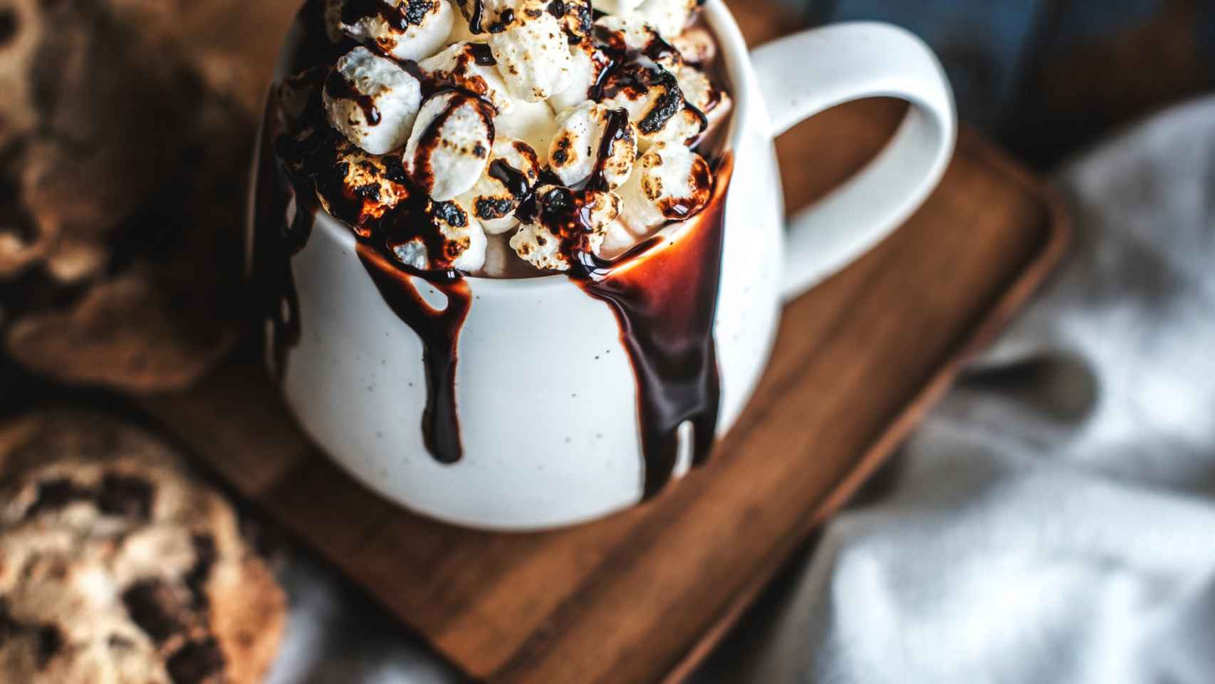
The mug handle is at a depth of 365 mm.
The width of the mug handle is 36 mm.
